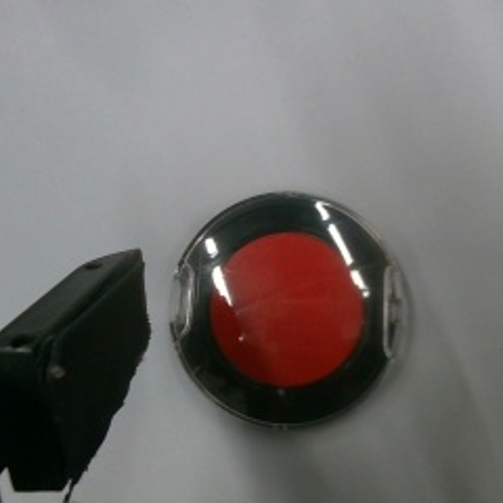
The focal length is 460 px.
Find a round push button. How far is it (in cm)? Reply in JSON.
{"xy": [286, 313], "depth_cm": 11.9}
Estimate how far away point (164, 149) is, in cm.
13.8
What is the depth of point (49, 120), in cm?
14.2
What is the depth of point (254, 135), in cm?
13.8
